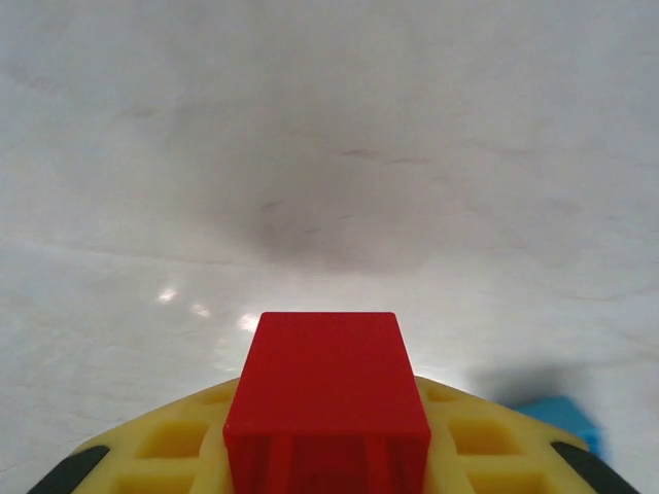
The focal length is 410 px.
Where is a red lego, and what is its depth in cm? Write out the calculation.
Location: (327, 419)
Edges: (232, 403), (421, 403)
Span in pixels = 421 − 232 = 189 px
Physical span ≈ 3.1 cm
Distance = focal length × physical span / span in pixels = 410 × 3.1 / 189 = 6.7 cm
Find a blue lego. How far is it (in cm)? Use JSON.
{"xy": [557, 411], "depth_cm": 14.5}
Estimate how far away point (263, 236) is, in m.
0.14
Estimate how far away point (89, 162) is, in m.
0.14
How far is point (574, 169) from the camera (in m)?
0.14
